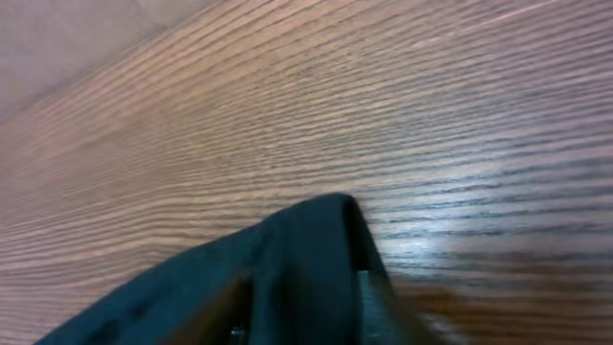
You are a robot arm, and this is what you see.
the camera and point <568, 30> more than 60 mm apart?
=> Yes.
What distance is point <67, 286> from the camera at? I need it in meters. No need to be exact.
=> Its depth is about 0.18 m.
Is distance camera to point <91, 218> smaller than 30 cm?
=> Yes.
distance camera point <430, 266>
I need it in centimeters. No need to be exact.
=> Looks like 10 cm.
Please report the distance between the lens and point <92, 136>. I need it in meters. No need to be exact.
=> Maybe 0.22 m.
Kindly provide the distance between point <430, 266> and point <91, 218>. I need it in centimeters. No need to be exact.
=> They're about 20 cm apart.
